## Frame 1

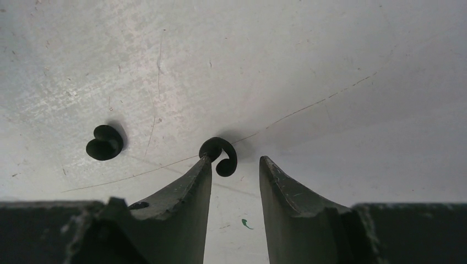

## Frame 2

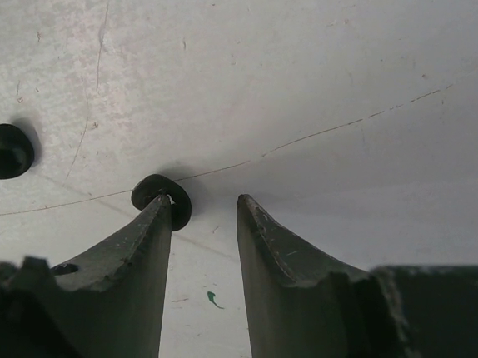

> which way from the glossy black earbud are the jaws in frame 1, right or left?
Right.
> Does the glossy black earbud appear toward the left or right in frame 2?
Left.
